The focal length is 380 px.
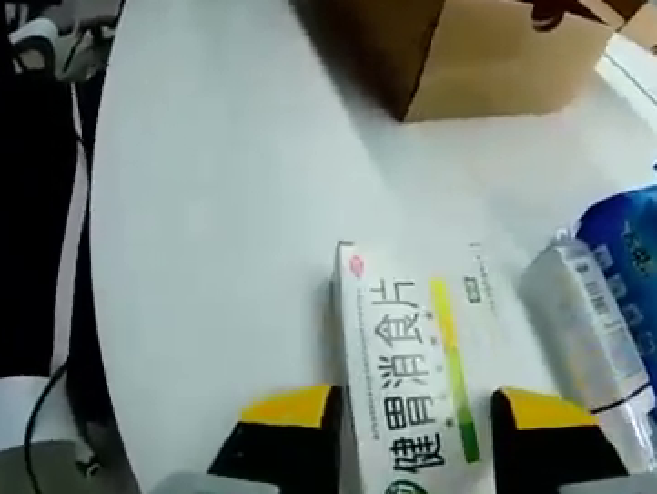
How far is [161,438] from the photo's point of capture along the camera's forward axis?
128 millimetres

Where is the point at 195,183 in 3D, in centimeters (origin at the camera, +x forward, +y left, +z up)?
(19.1, 7.0, 3.2)

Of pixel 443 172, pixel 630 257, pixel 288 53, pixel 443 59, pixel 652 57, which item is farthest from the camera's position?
pixel 652 57

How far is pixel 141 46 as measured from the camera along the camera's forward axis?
0.829 feet

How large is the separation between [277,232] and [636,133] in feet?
1.127

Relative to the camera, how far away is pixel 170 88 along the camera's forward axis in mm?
228

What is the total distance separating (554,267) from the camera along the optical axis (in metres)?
0.155

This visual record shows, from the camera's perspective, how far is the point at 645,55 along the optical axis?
1.374 feet

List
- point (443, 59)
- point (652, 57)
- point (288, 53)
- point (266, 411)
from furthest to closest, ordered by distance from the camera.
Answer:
point (652, 57)
point (288, 53)
point (443, 59)
point (266, 411)

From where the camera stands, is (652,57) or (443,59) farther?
(652,57)

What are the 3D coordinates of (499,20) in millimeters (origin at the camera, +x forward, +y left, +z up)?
(167, -89, 123)

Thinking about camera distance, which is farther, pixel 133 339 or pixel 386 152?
pixel 386 152

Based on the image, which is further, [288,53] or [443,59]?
[288,53]

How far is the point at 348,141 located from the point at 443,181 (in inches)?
2.33

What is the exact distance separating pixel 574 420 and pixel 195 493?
0.089 meters

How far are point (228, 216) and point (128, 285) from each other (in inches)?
2.35

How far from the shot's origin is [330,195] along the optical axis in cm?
19.4

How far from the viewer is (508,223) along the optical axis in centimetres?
19.6

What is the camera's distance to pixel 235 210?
18.5cm

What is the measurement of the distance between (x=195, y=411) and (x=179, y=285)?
0.055m

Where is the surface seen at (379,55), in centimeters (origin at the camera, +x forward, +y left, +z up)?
(23.4, -3.1, 12.8)

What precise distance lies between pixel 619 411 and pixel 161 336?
0.198 meters

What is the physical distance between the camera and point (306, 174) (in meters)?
0.200
